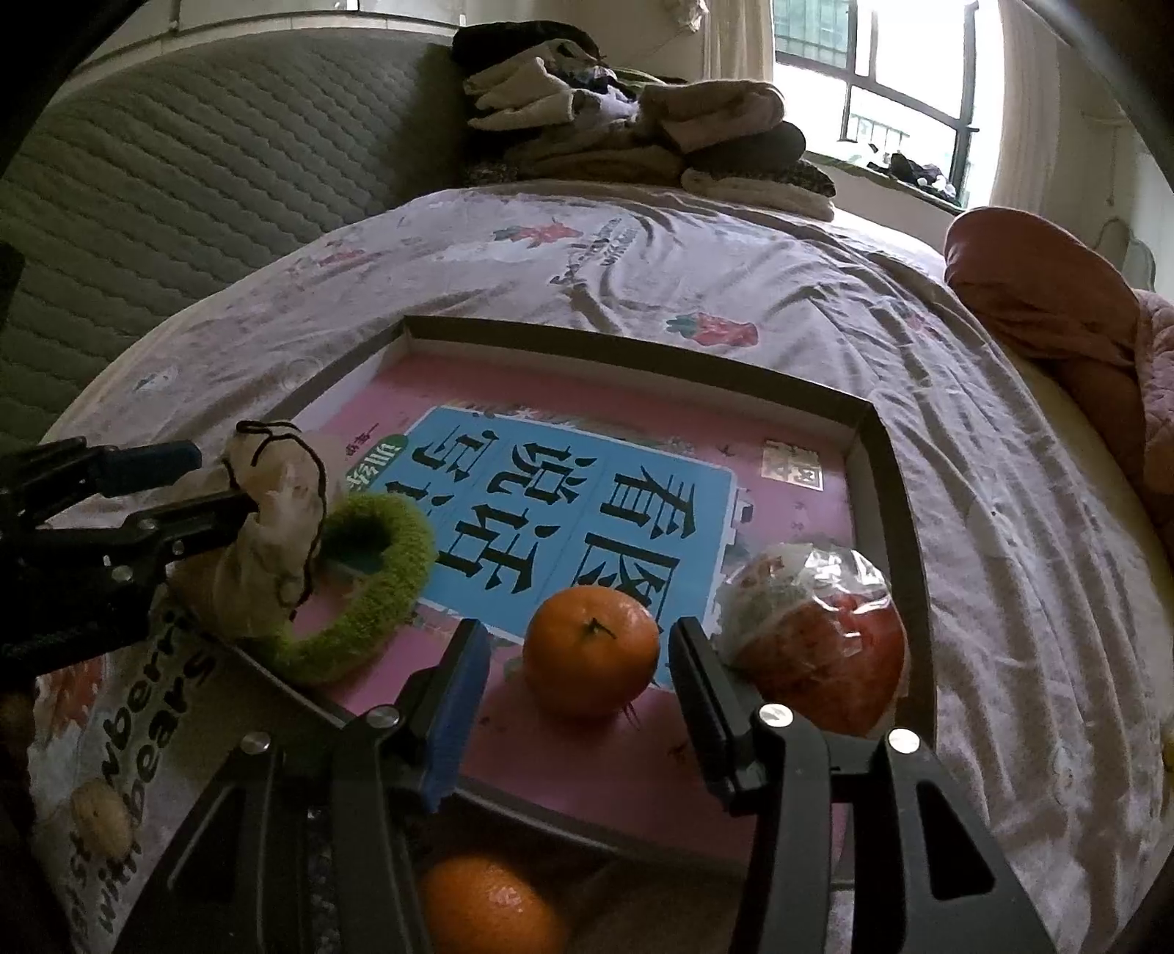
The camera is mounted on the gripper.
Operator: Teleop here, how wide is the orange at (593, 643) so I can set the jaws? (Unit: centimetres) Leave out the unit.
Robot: 3.6
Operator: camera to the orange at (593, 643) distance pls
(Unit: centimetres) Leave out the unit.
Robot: 11.2
